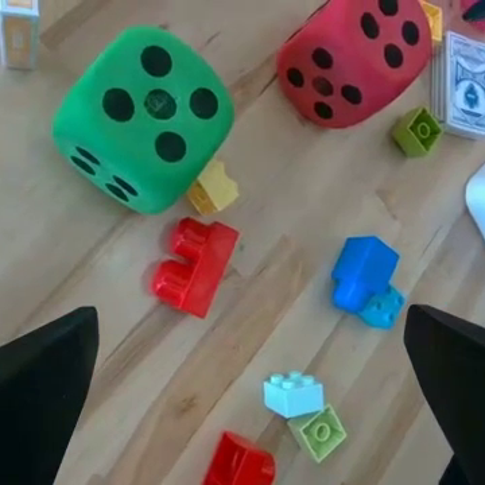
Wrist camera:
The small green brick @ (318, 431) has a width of four centimetres.
